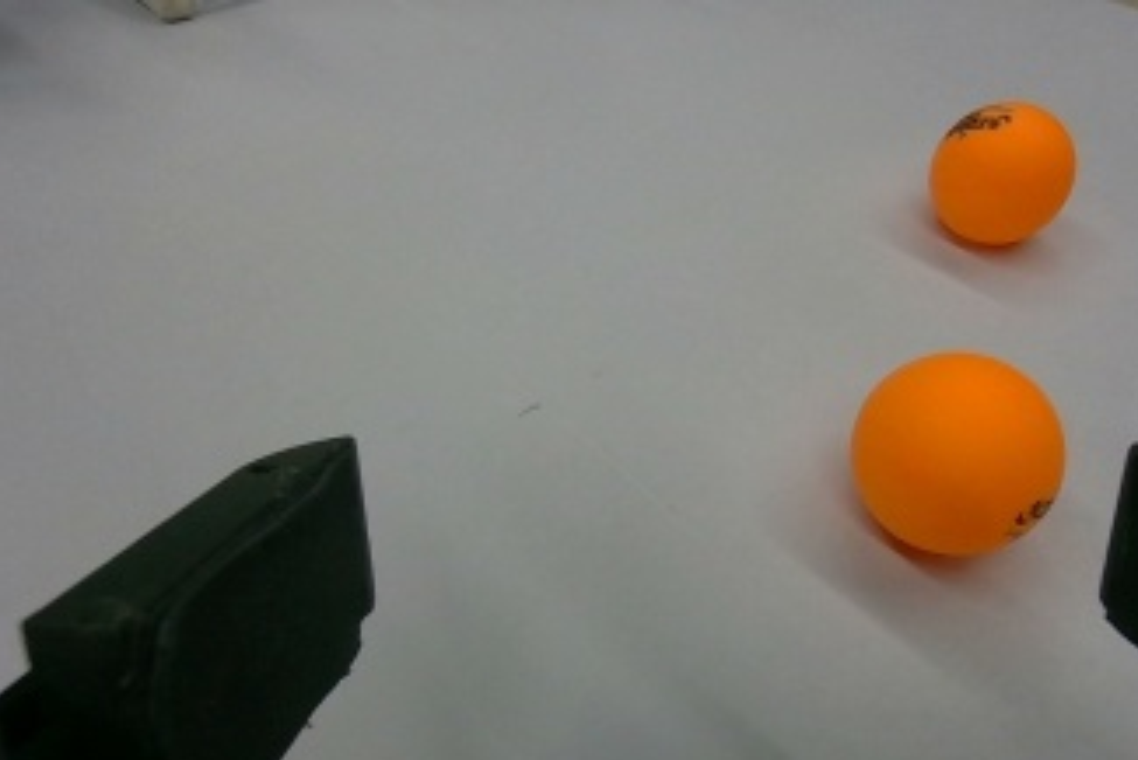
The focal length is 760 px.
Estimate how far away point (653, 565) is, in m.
0.15
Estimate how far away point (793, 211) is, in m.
0.24
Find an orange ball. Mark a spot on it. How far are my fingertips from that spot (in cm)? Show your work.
Where the fingertips would meet: at (730, 477), depth ≈ 11.2 cm
Orange ball: at (957, 429), depth ≈ 13.7 cm
Ahead = object depth - fingertip depth = 13.7 - 11.2 = 2.5 cm
Right of the fingertips ≈ 4.3 cm
Down from the fingertips ≈ -0.7 cm
Straight-line distance = √(ahead² + right² + down²) = √(2.5² + 4.3² + (-0.7)²) = 5.0 cm
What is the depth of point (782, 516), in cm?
16.4
